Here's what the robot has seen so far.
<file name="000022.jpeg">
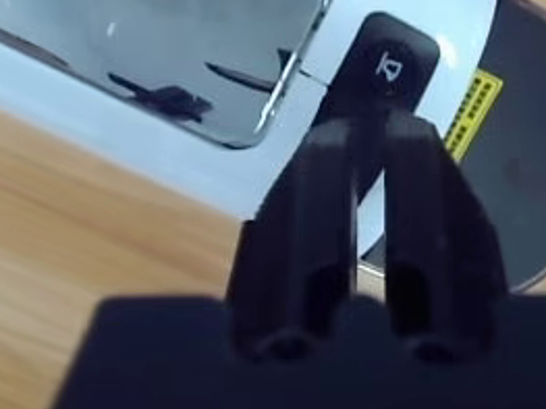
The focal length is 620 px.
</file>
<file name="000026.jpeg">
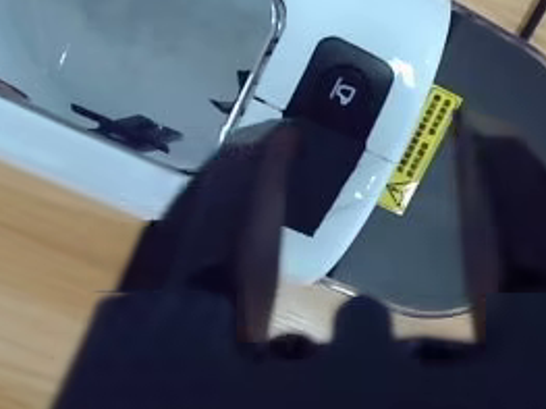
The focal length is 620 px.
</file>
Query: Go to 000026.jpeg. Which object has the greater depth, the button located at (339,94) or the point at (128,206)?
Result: The point at (128,206)
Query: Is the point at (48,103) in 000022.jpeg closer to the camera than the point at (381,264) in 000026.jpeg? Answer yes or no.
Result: Yes
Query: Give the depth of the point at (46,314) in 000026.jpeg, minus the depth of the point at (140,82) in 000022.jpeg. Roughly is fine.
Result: 251 millimeters
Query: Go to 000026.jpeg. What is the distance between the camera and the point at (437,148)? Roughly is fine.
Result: 200 millimeters
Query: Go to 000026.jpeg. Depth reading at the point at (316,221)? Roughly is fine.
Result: 154 millimeters
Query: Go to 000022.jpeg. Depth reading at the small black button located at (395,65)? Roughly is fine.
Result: 139 millimeters
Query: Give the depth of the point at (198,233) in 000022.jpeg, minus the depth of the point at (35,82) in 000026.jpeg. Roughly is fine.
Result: 237 millimeters
